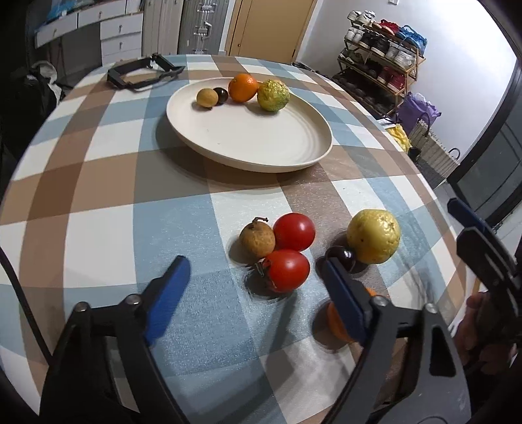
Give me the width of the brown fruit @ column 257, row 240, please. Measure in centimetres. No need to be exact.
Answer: 2 centimetres
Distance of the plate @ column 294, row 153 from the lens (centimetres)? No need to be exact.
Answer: 22 centimetres
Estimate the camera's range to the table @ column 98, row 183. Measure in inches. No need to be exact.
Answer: 6 inches
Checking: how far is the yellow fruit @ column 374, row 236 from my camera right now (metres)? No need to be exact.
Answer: 0.13 metres
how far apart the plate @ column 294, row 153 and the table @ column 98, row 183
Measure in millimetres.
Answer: 205 millimetres
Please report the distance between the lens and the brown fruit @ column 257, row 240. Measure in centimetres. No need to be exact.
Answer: 13 centimetres
